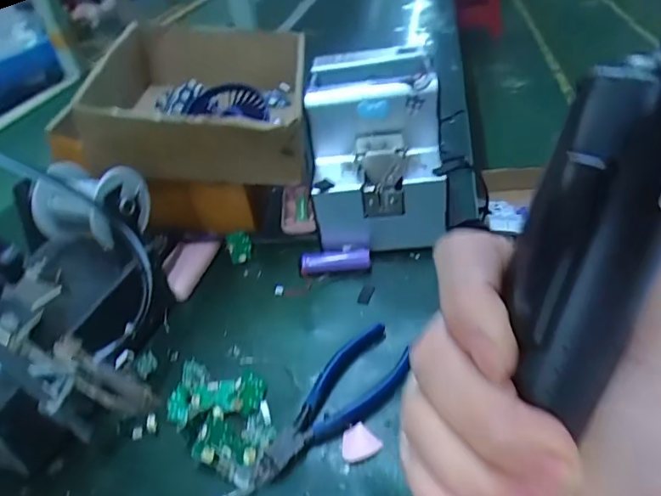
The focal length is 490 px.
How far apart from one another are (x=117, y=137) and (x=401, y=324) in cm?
28.7

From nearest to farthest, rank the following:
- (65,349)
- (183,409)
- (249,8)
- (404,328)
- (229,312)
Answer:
(65,349) < (183,409) < (404,328) < (229,312) < (249,8)

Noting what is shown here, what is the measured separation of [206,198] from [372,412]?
0.975 feet

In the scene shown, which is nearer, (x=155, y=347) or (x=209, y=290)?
(x=155, y=347)

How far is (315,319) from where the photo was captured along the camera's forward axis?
0.432 meters

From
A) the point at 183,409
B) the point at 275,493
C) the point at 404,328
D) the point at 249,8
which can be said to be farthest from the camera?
the point at 249,8

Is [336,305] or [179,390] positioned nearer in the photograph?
[179,390]

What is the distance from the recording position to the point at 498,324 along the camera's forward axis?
5.44 inches

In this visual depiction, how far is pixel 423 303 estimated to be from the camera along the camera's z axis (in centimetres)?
44.0

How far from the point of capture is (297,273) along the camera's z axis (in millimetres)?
476

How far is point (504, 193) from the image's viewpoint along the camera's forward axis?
110.0 centimetres

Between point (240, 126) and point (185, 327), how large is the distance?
0.603 ft

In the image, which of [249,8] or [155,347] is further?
[249,8]

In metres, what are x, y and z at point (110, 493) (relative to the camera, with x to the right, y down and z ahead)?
(-0.150, 0.167, 0.333)

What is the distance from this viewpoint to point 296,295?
459 millimetres

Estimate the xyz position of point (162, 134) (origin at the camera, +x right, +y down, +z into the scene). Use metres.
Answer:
(-0.140, -0.095, 0.408)

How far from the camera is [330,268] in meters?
0.469

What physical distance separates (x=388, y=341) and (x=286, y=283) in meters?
0.122

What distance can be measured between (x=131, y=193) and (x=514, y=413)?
1.165ft

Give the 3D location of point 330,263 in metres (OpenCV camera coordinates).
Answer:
(0.000, 0.015, 0.467)

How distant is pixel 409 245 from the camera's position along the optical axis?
483 millimetres

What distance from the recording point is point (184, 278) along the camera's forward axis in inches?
18.68

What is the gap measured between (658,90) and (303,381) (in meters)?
0.309
